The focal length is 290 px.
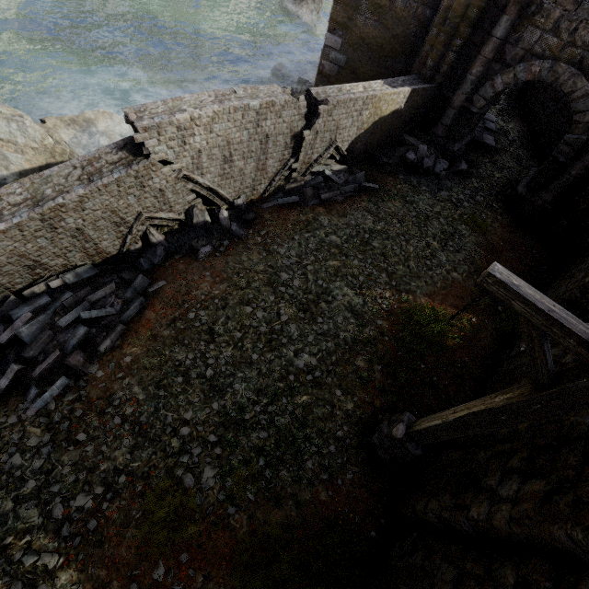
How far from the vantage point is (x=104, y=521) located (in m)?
4.99

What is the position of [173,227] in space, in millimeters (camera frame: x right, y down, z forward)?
(-3419, -1885, 8320)

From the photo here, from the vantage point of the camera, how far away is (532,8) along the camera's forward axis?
8.34m

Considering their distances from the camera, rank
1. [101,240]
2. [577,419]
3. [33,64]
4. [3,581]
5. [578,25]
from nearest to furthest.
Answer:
[577,419]
[3,581]
[101,240]
[578,25]
[33,64]

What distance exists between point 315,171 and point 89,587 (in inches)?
422

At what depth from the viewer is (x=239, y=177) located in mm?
8438

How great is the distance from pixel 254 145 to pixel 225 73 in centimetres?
1537

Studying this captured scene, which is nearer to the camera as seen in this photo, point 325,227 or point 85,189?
point 85,189

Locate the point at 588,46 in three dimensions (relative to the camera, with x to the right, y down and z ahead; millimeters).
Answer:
(8034, -6777, 8047)

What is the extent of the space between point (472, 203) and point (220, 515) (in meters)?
12.2

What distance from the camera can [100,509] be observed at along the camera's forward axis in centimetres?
506

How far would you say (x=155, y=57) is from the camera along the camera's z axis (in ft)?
62.6

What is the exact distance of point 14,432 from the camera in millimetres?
5500

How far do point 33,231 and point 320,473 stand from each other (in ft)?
24.8

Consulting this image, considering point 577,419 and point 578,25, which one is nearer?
point 577,419

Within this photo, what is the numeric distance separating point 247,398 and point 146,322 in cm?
298

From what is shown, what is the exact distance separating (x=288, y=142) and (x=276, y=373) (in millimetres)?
6533

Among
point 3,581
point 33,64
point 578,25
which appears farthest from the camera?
point 33,64

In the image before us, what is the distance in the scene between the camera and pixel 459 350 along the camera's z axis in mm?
7434

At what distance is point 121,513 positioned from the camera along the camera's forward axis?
507cm

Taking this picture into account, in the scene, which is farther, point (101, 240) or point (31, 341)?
point (101, 240)

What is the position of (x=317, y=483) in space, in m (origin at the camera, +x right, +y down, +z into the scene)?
(0.44, 3.67, 5.71)

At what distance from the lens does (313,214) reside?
9344mm
